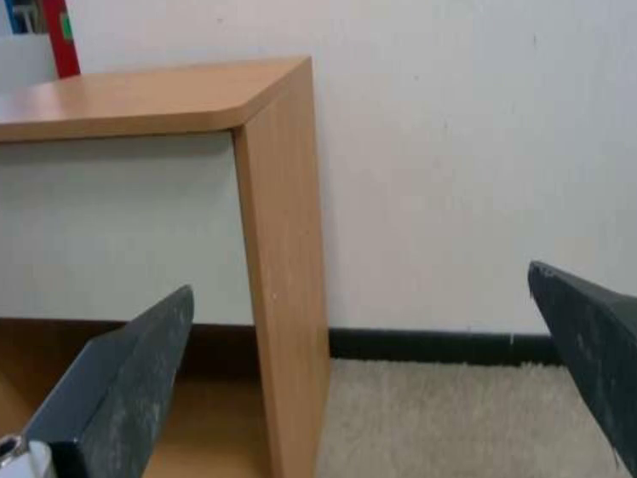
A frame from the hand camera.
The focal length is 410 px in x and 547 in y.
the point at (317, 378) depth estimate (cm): 69
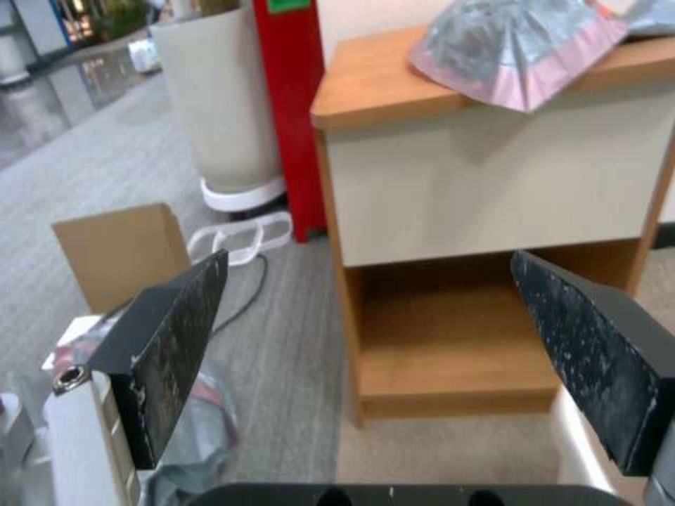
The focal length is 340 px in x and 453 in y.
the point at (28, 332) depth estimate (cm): 95
